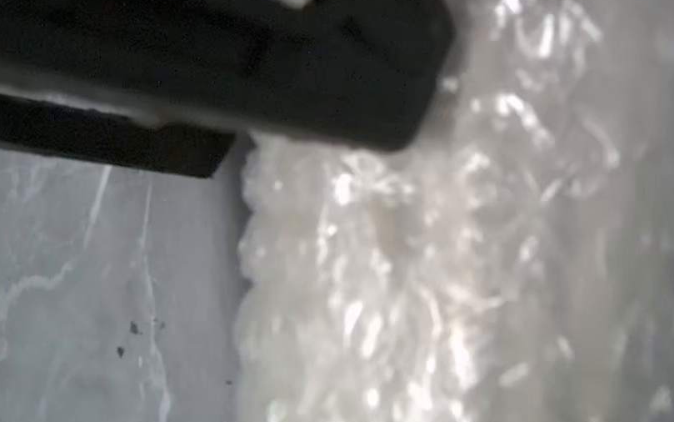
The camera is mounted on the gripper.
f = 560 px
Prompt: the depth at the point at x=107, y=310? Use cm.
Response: 16.8

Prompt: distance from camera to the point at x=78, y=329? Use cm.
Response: 17.3

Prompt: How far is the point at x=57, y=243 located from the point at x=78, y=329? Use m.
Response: 0.023

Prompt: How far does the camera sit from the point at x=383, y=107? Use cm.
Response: 6.0

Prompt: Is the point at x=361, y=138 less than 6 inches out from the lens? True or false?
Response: True.

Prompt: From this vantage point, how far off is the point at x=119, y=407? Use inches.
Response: 6.6

